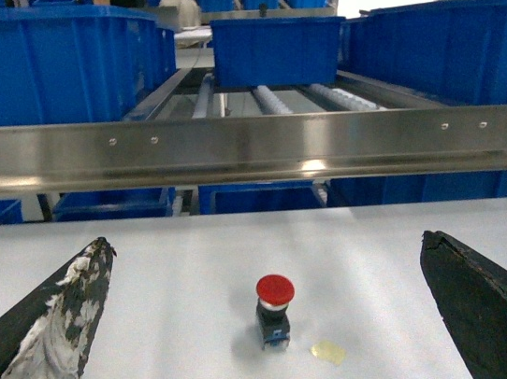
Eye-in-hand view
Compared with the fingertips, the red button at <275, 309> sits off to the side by 1 inch to the right.
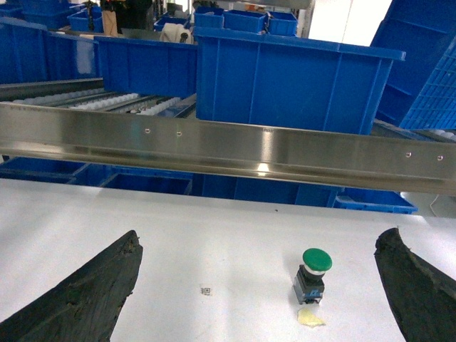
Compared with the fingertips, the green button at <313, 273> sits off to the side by 4 inches to the right.
